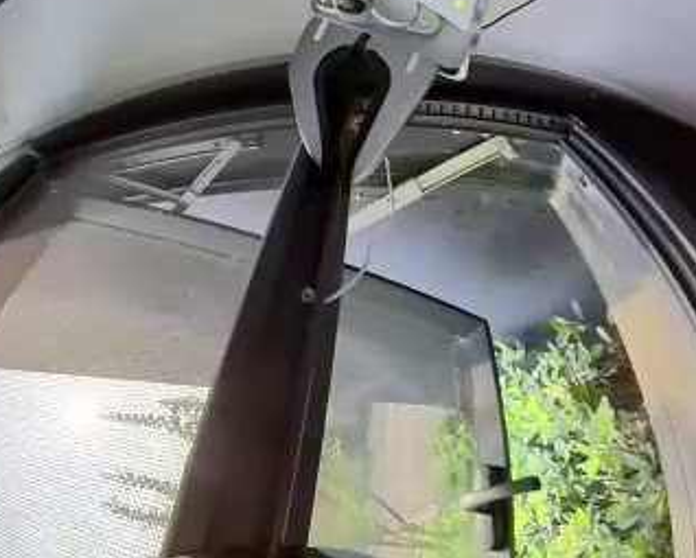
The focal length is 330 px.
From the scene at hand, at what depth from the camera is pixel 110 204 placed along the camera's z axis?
1.521 feet

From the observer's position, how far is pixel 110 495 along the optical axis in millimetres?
223

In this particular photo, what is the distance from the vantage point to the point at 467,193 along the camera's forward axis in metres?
0.515

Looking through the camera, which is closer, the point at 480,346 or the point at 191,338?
the point at 191,338

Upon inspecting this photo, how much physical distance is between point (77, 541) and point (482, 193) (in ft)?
2.200

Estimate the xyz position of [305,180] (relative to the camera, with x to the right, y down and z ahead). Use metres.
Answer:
(-0.025, -0.062, 0.213)

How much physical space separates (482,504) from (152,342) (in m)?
0.499

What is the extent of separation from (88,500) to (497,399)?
58.4 cm

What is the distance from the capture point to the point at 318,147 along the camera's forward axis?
0.246 metres

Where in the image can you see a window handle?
(506, 491)

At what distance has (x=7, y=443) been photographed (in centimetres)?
20.6

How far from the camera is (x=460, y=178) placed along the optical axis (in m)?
0.483

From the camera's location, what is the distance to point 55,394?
269 millimetres

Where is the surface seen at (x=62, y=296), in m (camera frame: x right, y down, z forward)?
(-0.385, -0.002, 0.359)

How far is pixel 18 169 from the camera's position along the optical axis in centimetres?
38.1

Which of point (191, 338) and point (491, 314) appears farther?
point (491, 314)

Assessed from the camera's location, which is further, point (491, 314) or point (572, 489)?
point (491, 314)

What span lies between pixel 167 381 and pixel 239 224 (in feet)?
0.934

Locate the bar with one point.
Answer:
(287, 331)

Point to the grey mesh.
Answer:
(20, 462)
